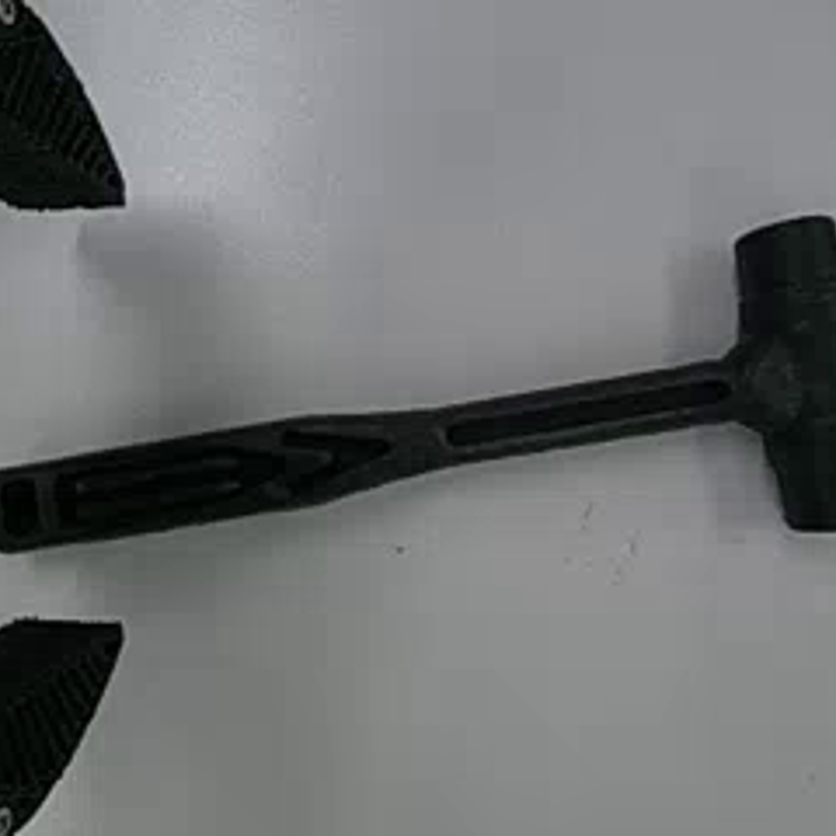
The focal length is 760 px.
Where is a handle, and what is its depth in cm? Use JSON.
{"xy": [280, 465], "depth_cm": 17.0}
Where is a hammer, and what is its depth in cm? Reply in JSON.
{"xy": [785, 388], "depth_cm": 16.7}
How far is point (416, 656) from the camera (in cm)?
18.3
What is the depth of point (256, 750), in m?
0.183
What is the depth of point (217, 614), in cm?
18.5
